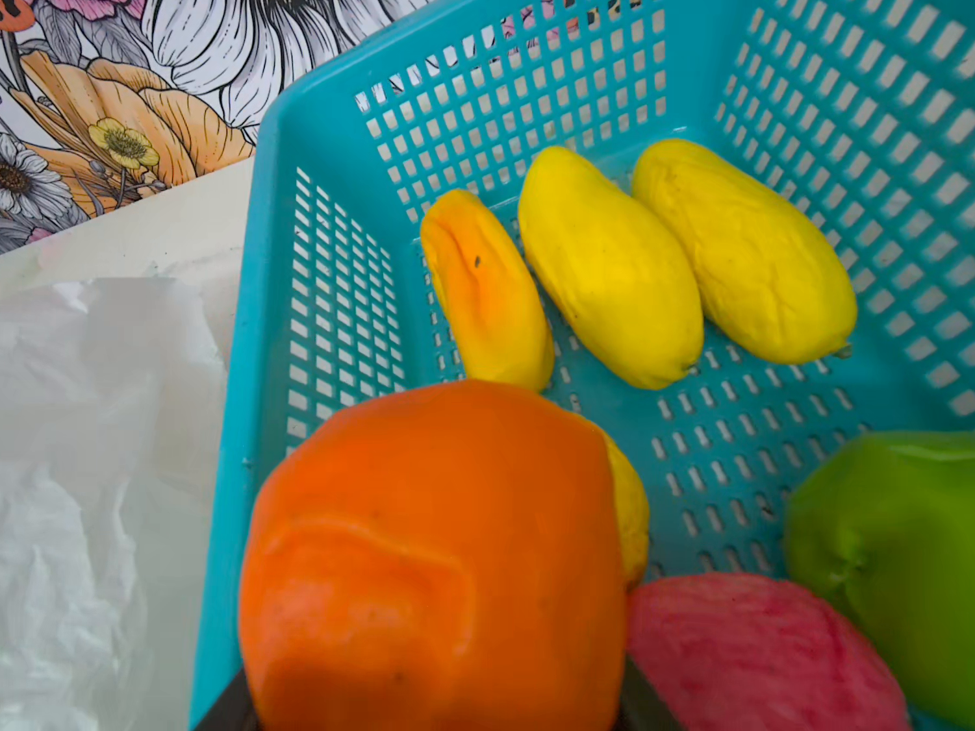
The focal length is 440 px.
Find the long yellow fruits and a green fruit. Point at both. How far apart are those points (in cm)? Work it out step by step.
Long yellow fruits: pixel (605, 268), depth ~ 18.1 cm
Green fruit: pixel (939, 573), depth ~ 10.6 cm
Gap across the image ~ 9.9 cm
Depth gap = 18.1 - 10.6 = 7.5 cm
Straight-line distance = sqrt(gap across the image**2 + depth gap**2) = sqrt(9.9**2 + 7.5**2) = 12.4 cm
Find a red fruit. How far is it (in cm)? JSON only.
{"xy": [757, 654], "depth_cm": 11.8}
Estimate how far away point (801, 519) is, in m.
0.14
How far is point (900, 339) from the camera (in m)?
0.17
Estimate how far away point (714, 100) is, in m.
0.24
